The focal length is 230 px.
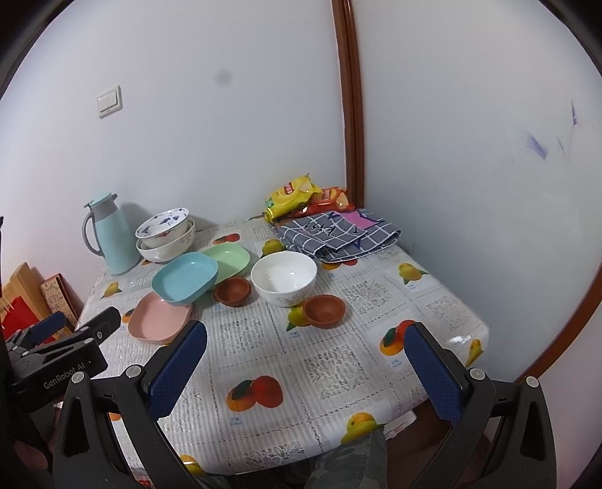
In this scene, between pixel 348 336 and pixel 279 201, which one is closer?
pixel 348 336

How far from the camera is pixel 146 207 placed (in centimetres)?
62.2

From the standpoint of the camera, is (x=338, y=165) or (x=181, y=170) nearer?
(x=181, y=170)

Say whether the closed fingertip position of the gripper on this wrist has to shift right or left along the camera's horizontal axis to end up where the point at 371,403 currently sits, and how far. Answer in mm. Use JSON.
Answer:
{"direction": "right", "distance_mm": 88}

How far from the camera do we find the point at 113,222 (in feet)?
1.60

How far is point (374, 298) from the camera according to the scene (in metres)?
0.42

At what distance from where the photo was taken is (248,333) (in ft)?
1.24

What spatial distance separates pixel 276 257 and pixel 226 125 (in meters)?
0.47

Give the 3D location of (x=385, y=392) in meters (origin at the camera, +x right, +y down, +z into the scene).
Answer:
(0.110, 0.189, 0.269)

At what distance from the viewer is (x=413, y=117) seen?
1.611 ft

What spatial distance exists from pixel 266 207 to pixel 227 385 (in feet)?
1.67

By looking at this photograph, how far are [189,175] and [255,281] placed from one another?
1.546 ft

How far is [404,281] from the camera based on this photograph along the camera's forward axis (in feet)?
1.45

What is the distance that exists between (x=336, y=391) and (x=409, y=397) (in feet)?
0.35

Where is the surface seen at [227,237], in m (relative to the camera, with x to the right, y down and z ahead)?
(-0.236, -0.058, 0.668)

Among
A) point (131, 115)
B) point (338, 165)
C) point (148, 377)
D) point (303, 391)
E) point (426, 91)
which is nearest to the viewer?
point (148, 377)

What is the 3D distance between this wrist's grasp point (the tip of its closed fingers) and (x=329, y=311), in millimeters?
272

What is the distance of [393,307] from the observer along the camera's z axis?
1.296 ft

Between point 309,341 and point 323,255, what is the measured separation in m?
0.21

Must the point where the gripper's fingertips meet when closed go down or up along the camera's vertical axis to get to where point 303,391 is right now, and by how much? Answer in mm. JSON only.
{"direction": "down", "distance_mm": 152}

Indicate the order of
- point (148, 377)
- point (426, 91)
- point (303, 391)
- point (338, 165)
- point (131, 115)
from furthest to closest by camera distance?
1. point (338, 165)
2. point (131, 115)
3. point (426, 91)
4. point (303, 391)
5. point (148, 377)

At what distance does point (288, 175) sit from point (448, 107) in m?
0.56

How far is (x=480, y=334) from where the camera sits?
320 mm

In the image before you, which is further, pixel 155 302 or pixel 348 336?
pixel 155 302

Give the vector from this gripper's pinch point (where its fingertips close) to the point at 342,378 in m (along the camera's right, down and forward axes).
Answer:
(0.052, 0.138, 0.169)

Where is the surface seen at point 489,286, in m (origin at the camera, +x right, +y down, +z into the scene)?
(0.425, 0.068, 0.410)

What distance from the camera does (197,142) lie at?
1.965ft
